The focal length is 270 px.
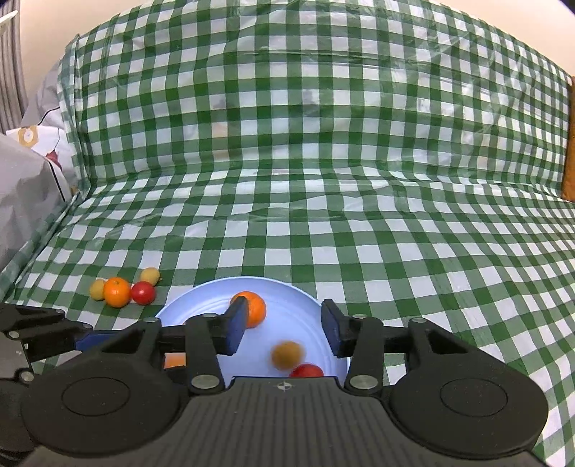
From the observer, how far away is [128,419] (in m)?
0.039

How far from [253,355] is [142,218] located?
30.5 centimetres

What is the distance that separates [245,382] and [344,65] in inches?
21.43

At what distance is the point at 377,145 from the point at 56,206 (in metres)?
0.693

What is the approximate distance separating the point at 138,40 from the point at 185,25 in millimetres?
112

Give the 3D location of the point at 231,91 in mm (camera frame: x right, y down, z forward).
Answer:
(-102, -285, 452)

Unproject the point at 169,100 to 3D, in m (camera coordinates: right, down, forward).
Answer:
(-0.231, -0.279, 0.447)

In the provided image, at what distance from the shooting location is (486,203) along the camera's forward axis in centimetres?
44.3

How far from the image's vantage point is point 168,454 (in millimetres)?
33

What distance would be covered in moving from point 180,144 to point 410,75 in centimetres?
49.4

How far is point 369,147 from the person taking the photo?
1.681 ft

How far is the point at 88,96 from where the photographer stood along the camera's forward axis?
0.417 metres

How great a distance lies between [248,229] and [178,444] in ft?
1.173

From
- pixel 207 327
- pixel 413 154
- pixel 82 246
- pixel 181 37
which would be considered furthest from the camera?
pixel 413 154

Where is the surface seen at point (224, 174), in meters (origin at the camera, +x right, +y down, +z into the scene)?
(-0.120, -0.129, 0.507)

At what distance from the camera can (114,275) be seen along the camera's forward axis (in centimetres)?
31.7

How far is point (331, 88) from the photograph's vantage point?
1.496 feet

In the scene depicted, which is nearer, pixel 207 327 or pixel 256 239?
pixel 207 327

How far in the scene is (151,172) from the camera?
519 mm

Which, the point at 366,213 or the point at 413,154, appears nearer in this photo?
the point at 366,213

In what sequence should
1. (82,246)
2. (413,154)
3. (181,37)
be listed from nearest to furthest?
1. (82,246)
2. (181,37)
3. (413,154)

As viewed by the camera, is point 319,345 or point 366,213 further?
point 366,213

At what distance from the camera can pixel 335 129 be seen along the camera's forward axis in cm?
49.4
